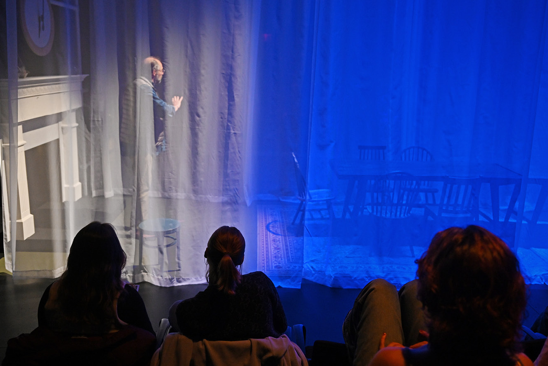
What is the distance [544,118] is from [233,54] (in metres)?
2.20

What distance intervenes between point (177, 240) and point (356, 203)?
4.17ft

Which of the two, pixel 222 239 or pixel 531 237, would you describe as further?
pixel 531 237

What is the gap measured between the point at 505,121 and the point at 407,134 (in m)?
0.67

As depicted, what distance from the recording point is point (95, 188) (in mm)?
2876

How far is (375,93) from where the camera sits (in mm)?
2825

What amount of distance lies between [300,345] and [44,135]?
2.22 meters

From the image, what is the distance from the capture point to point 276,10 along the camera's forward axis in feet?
8.78

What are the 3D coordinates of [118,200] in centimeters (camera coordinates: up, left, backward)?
(-12, 107, -288)

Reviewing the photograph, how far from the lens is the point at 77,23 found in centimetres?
268

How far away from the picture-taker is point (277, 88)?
2.77 m

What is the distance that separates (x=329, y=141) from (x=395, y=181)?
21.2 inches

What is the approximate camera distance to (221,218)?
2890 millimetres

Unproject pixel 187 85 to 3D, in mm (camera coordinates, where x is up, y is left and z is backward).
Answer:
(639, 566, -2729)

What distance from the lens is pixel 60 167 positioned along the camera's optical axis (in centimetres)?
285

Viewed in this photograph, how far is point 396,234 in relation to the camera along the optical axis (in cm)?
299

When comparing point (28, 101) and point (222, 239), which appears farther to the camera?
point (28, 101)

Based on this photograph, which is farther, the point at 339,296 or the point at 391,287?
the point at 339,296

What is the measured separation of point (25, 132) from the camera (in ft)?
9.35

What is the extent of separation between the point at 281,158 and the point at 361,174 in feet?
1.86

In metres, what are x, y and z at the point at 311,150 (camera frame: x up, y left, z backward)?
(0.22, -0.26, -2.89)
